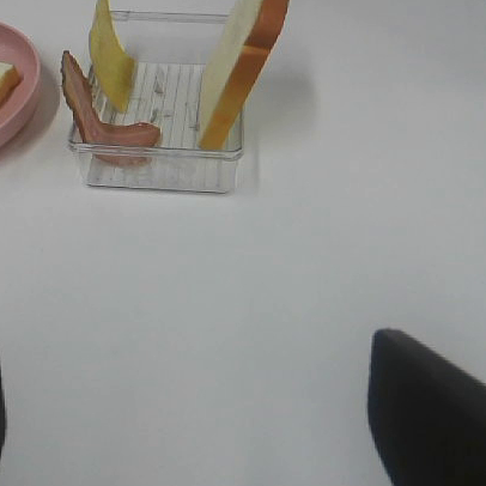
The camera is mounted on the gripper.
Q: can u tell if the bread slice at (x=255, y=20) is left or right of gripper
A: right
Q: how far ahead along the gripper direction is the bread slice at (x=255, y=20)
Give it in mm. Roughly is fine. Just the number.
A: 343
Q: camera image wise should i go up or down to be aiming at the bread slice at (x=255, y=20)
A: up
